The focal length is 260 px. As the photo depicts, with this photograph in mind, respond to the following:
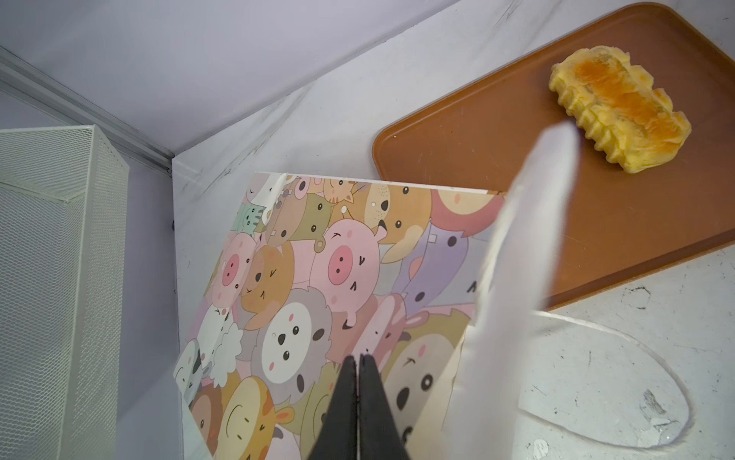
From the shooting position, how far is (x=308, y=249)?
215 mm

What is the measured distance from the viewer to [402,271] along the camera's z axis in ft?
0.524

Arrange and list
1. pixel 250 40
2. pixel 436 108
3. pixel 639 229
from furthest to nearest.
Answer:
pixel 250 40, pixel 436 108, pixel 639 229

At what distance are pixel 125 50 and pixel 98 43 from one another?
2.8cm

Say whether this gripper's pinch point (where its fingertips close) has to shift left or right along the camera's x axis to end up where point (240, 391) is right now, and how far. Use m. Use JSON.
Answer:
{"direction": "left", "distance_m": 0.093}

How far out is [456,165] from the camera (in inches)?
13.02

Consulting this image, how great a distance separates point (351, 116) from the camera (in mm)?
404

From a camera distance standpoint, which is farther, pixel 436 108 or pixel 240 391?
pixel 436 108

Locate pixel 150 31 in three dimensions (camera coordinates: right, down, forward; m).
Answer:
(-0.287, -0.248, 0.352)

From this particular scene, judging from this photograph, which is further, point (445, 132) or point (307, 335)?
point (445, 132)

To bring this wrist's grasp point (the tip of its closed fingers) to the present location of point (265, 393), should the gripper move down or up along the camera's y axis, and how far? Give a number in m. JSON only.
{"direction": "down", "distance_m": 0.064}

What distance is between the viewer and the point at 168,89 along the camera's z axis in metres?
0.423

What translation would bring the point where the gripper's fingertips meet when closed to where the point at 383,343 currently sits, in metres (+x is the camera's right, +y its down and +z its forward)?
(0.014, 0.011, 0.051)

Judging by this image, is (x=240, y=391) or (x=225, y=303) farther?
(x=225, y=303)

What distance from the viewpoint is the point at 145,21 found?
342mm

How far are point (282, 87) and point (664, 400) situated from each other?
0.605 m

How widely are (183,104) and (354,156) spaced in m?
0.323

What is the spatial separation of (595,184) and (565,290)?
0.382 ft

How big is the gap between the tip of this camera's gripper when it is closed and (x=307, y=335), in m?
0.102

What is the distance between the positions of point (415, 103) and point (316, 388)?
0.356m

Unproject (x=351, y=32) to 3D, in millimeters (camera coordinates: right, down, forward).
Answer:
(-14, -299, 427)

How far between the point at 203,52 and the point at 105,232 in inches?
11.49

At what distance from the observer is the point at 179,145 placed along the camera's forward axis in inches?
20.36

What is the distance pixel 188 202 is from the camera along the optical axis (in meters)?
0.455

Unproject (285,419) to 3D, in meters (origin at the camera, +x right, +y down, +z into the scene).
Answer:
(-0.050, 0.120, 0.172)

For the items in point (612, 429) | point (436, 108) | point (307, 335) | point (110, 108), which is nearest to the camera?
point (307, 335)

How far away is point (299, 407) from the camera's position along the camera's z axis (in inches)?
6.64
